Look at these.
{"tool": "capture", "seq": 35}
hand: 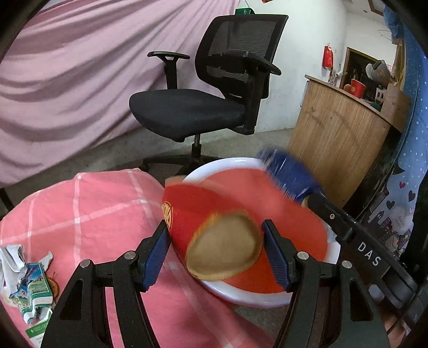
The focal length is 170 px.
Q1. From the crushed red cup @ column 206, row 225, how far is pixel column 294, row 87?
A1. 213.8 cm

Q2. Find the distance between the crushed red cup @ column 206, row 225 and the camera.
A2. 8.5 cm

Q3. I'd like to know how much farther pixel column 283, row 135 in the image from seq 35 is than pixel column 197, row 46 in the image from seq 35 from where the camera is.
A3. 108.2 cm

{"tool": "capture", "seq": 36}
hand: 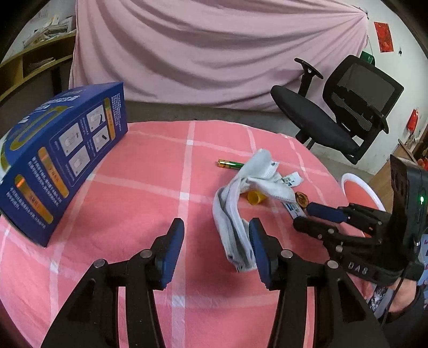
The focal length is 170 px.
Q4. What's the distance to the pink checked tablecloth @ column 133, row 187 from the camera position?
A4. 14.9 cm

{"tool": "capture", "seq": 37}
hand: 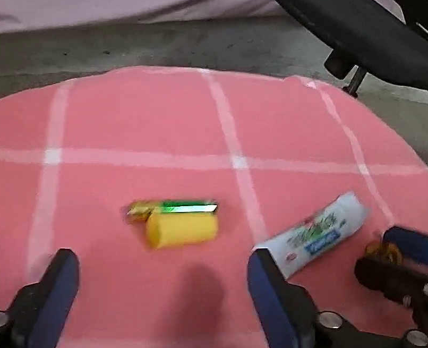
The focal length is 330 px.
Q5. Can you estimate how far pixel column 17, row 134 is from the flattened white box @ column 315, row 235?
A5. 17.3 cm

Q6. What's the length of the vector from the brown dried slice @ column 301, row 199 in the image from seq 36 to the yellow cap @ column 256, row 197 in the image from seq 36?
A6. 8.4 cm

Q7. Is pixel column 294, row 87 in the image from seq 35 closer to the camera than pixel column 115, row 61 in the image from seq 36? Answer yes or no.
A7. no

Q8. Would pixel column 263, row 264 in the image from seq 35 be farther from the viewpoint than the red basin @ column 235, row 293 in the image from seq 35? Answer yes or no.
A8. yes

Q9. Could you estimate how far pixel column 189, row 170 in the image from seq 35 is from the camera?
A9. 82.4 cm

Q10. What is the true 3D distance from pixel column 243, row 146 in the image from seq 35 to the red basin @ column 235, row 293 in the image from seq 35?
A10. 135.2 cm

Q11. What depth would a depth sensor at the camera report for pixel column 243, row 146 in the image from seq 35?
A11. 140.7 cm

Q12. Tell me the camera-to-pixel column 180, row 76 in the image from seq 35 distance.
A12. 80.9 cm

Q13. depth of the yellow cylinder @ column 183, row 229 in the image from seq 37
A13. 13.9 cm

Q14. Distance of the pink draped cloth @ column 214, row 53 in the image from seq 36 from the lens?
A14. 69.4 cm

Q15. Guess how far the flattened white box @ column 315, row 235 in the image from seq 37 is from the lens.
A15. 16.8 cm

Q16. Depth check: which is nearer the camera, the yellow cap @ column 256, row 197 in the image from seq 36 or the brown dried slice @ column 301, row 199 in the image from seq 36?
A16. the yellow cap

